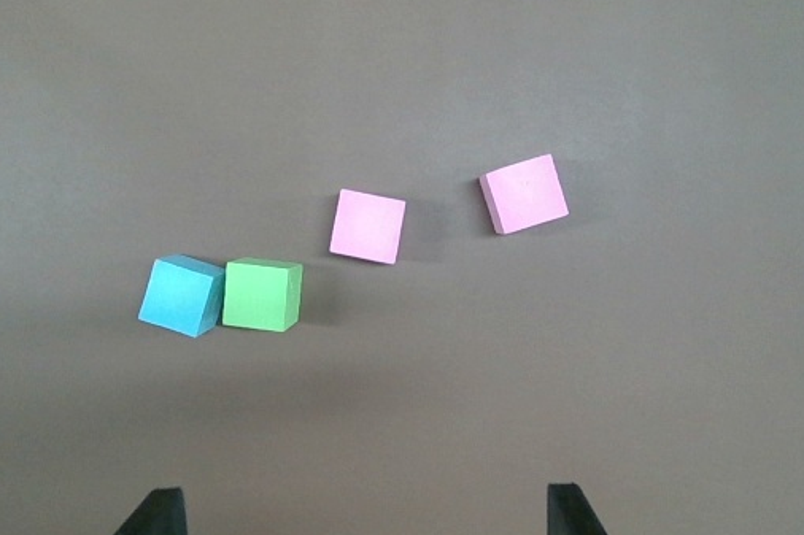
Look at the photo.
What's the distance between the gripper's fingertips and the green foam cube seen at x=262, y=288?
A: 8.5 inches
B: 4.3 inches
C: 2.2 inches
D: 16.9 inches
Answer: D
gripper has to go left to reach the light pink block seen at x=523, y=192?
A: No
B: Yes
Answer: A
Tell me whether the light pink block seen at x=523, y=192 is above or below the gripper axis in the wrist view, and how far.
A: up by 3.3 inches
B: down by 3.3 inches
Answer: A
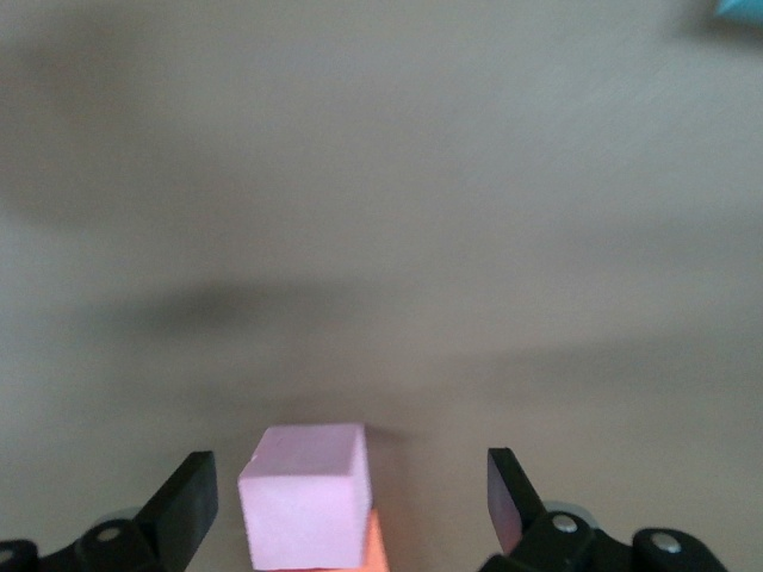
What's the distance between the gripper's fingertips and the light purple block?
A: 6.3 inches
B: 3.5 inches
Answer: B
